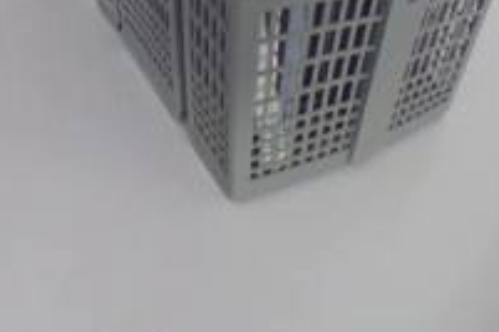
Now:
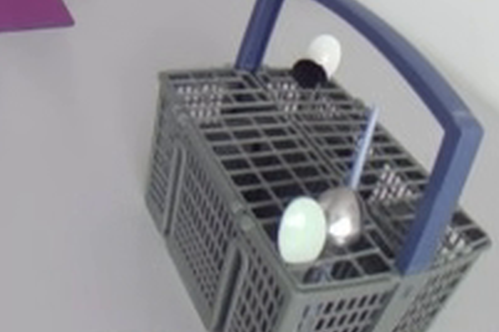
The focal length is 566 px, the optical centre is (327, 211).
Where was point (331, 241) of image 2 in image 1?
out of view
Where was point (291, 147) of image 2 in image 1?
out of view
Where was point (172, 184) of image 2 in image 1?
out of view
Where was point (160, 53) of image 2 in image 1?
out of view
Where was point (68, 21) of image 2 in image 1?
out of view
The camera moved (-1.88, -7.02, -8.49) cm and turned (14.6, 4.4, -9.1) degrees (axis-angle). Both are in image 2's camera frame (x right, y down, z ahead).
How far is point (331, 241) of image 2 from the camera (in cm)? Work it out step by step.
Match in image 1: out of view, so can't triangulate
Depth ≈ 28.8 cm
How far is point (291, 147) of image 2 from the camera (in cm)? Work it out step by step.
Match in image 1: out of view, so can't triangulate
Depth ≈ 36.7 cm
